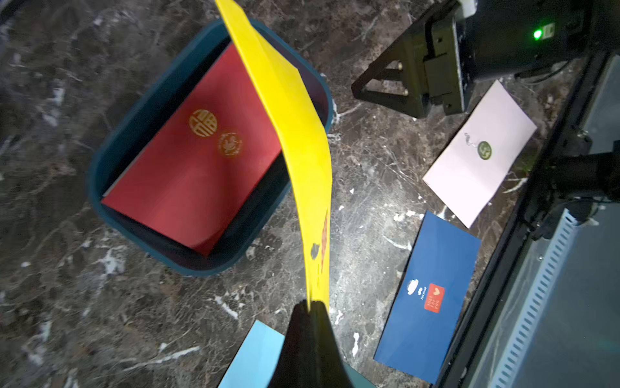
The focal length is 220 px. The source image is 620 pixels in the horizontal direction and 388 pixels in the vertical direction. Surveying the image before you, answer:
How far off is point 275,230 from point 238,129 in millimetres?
131

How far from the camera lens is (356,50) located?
326 mm

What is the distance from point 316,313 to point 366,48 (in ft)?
1.176

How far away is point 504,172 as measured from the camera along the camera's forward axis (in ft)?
1.208

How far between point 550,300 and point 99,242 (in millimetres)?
691

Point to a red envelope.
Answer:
(201, 175)

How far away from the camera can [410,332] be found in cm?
32.4

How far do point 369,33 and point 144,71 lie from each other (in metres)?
0.318

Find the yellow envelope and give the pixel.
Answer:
(295, 135)

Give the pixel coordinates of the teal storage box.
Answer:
(134, 110)

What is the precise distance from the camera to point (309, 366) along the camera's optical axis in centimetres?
6.1

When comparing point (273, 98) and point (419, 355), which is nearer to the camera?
point (273, 98)

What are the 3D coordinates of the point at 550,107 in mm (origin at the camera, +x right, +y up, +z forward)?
(446, 137, 393)

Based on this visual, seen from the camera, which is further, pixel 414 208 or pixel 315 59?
pixel 414 208

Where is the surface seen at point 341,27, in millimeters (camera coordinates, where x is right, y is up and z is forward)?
(55, 224, 323)

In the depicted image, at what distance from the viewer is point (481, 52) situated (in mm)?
149

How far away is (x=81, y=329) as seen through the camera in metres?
0.250

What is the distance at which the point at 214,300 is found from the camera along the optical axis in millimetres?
277

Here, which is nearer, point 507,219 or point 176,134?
point 176,134

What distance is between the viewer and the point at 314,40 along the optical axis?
31.4 cm
